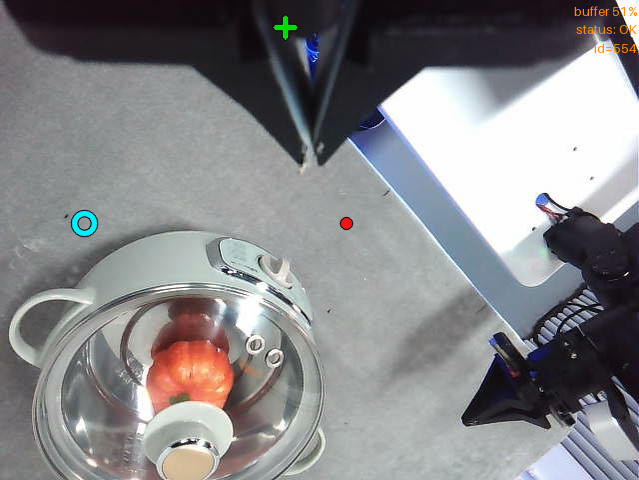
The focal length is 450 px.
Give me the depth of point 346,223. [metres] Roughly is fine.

The depth is 0.51 m.

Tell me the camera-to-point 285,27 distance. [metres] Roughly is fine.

Roughly 0.07 m from the viewpoint.

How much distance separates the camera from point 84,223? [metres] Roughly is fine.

About 0.44 m.

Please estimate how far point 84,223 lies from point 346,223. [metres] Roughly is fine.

Close to 0.27 m.

